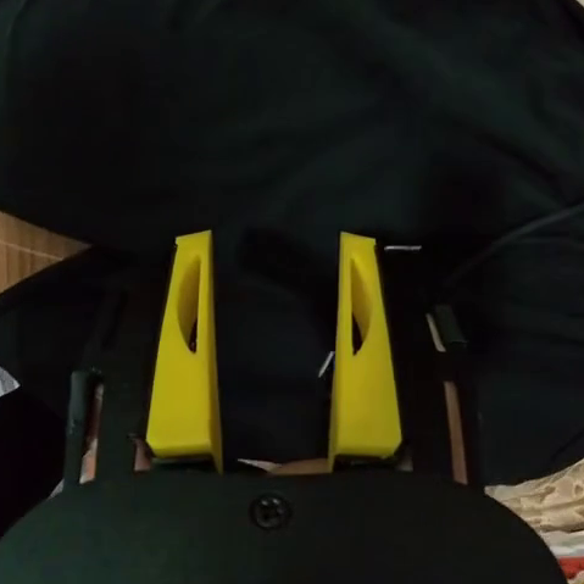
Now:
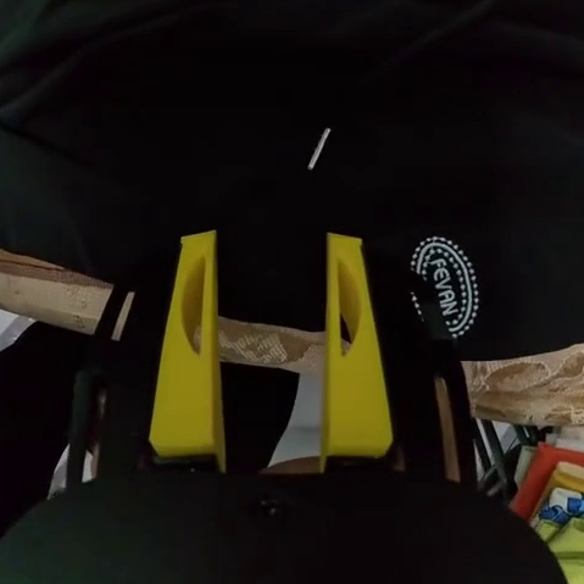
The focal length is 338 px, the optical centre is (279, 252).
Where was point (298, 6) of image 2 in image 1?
[308, 264]
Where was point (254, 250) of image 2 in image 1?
[258, 405]
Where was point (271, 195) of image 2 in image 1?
[273, 374]
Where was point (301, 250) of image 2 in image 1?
[289, 410]
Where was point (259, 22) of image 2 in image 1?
[280, 271]
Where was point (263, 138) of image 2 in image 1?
[273, 339]
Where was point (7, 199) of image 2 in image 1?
[70, 324]
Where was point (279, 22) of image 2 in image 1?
[294, 273]
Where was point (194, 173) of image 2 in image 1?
[223, 351]
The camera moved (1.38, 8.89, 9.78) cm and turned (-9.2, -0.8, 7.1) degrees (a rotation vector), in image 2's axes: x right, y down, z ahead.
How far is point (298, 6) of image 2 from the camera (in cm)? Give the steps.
Match in image 1: (308, 264)
Lens distortion: too large to triangulate
Depth ≈ 14.4 cm
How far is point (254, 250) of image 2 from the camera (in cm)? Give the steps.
Match in image 1: (258, 405)
Lens distortion: too large to triangulate
Depth ≈ 19.6 cm
